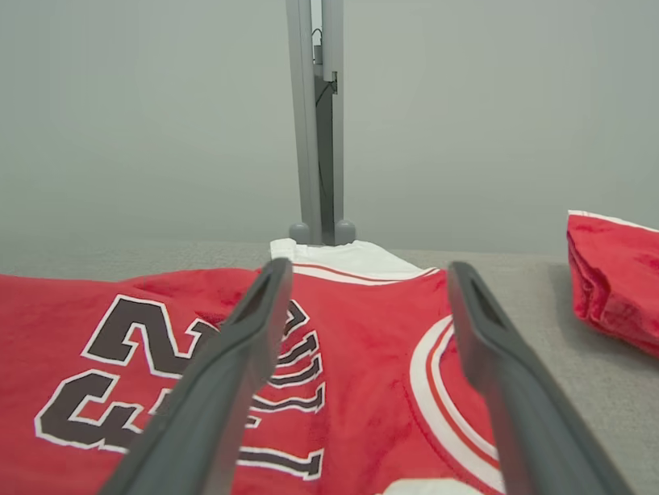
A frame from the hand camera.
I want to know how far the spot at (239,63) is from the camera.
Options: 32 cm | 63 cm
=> 63 cm
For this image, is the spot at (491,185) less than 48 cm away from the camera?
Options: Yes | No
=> No
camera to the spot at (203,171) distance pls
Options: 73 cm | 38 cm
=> 73 cm
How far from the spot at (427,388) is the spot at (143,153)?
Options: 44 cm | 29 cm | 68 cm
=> 68 cm
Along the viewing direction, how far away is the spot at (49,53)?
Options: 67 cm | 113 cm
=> 67 cm
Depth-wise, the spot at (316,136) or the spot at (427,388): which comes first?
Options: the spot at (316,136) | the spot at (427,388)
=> the spot at (427,388)
